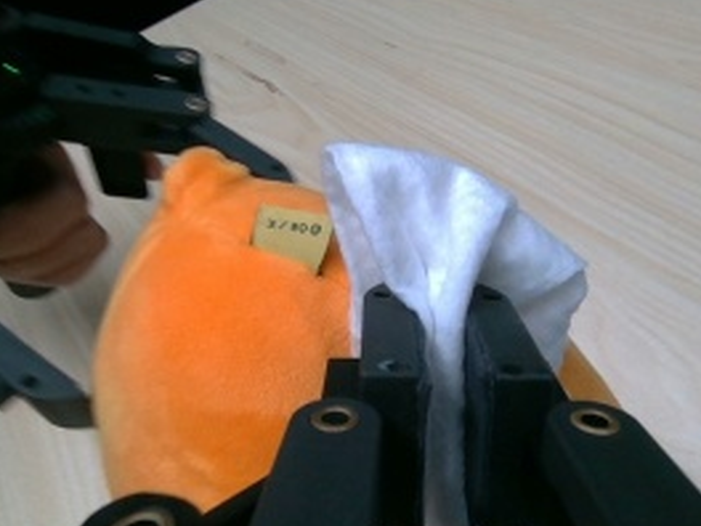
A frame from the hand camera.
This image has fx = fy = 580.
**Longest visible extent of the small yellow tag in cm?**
Roughly 1.7 cm

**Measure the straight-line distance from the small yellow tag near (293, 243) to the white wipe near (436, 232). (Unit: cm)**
Roughly 3.8 cm

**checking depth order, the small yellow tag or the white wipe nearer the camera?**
The white wipe

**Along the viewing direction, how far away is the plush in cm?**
Roughly 11.4 cm

